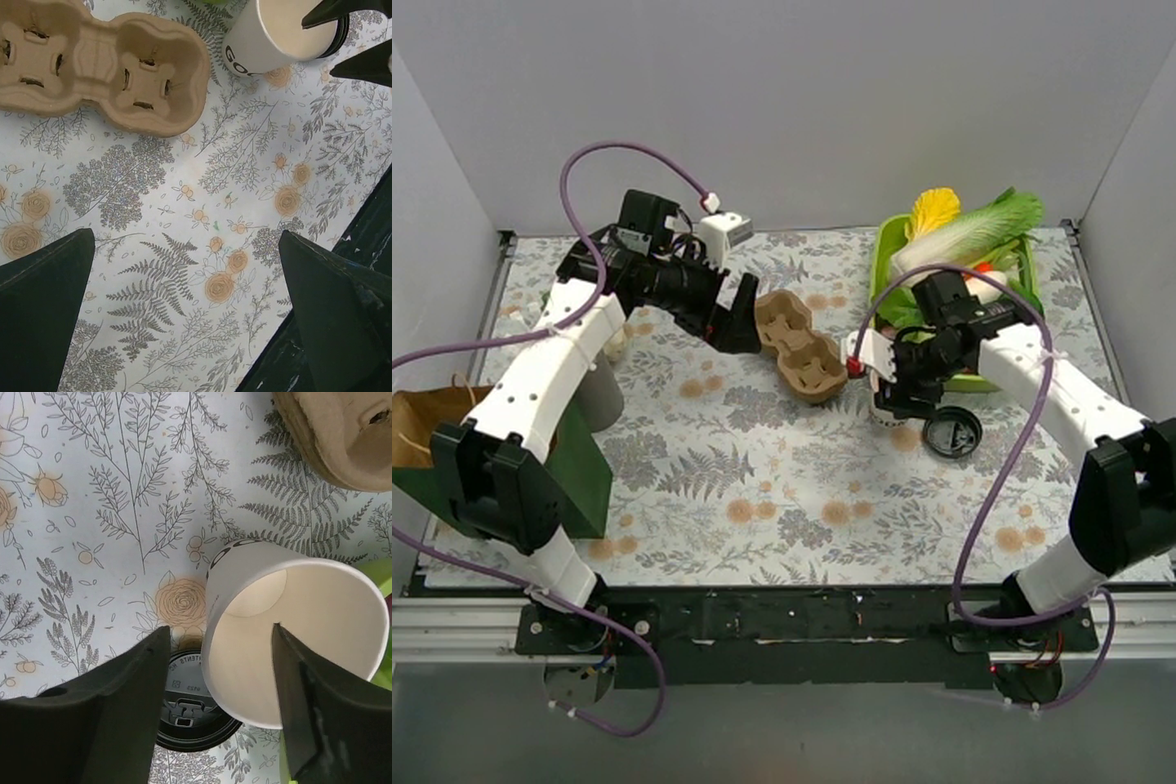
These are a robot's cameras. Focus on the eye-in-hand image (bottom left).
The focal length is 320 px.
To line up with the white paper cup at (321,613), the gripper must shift right.
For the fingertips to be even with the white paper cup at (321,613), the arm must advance 1.3 inches.
